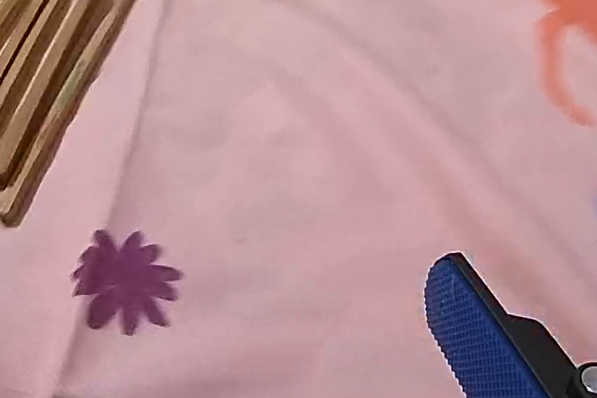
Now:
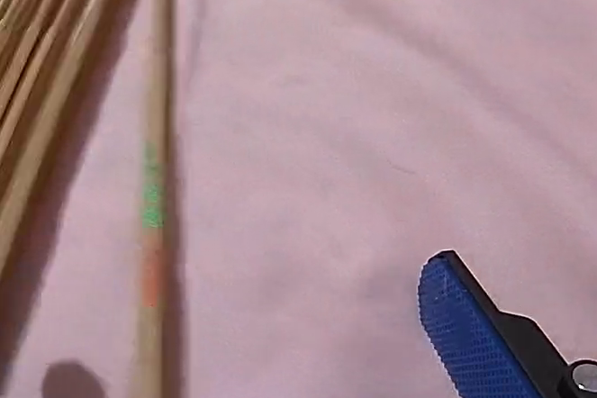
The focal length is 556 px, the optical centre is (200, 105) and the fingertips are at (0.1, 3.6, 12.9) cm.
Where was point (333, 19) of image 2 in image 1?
[263, 1]
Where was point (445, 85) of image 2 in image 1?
[334, 44]
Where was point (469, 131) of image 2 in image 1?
[348, 69]
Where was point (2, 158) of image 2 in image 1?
[20, 69]
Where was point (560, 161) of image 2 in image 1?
[408, 92]
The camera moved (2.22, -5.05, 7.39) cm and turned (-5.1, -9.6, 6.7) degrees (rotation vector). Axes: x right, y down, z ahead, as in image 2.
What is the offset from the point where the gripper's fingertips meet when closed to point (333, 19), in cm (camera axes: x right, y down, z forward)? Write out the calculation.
In image 1: (263, 1)
Lens distortion: small
Corrected for the turn = (263, 1) rotated by (5.1, 9.6, -6.7) degrees = (346, -68)
Disparity in y = -68 − 19 = -87 px
Pixels from centre = -68 − 105 = -173 px
Depth = (focal length × move down − pixels from centre × move ahead) / disparity = (556 × (-5.05) − (-173) × 7.39) / (-87) = (-2807.8 − (-1278.47)) / (-87) = -1529.33 / (-87) = 17.6 cm
Right of the camera = (x − centre x) × depth / focal length = (333 − 200) × 17.6 / 556 = 4.2 cm
Down from the camera = (y − centre y) × depth / focal length = (19 − 105) × 17.6 / 556 = -2.7 cm
Offset = (right, down, depth) − fingertips = (4.2, -2.7, 17.6) − (0.1, 3.6, 12.9) = (4.1, -6.3, 4.7) cm
Between the fingers? no
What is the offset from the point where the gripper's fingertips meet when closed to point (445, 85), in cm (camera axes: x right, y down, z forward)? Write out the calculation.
In image 1: (334, 44)
Lens distortion: large, but it mostly cancels out here
Corrected for the turn = (334, 44) rotated by (5.1, 9.6, -6.7) degrees = (429, -34)
Disparity in y = -34 − 85 = -119 px
Pixels from centre = -34 − 105 = -139 px
Depth = (focal length × move down − pixels from centre × move ahead) / disparity = (556 × (-5.05) − (-139) × 7.39) / (-119) = (-2807.8 − (-1027.21)) / (-119) = -1780.59 / (-119) = 15.0 cm
Right of the camera ≈ 7.1 cm
Down from the camera ≈ -0.6 cm
Offset = (right, down, depth) − fingertips = (7.1, -0.6, 15.0) − (0.1, 3.6, 12.9) = (7.0, -4.2, 2.1) cm
Between the fingers? no
